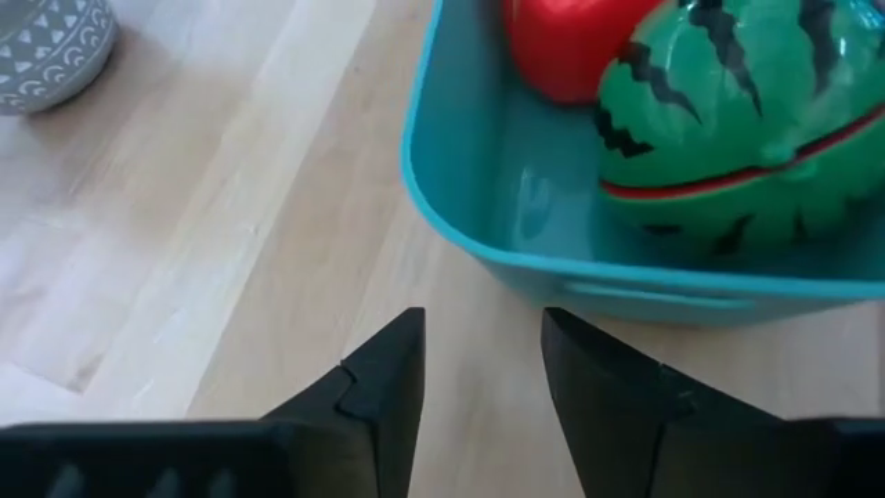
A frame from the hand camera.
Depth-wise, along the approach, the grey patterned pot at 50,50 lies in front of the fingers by 13 cm.
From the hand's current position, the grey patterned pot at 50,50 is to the left.
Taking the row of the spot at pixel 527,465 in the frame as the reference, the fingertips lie above it.
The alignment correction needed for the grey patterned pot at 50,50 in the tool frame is 20 cm left and 7 cm up.
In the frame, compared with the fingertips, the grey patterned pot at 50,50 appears higher.
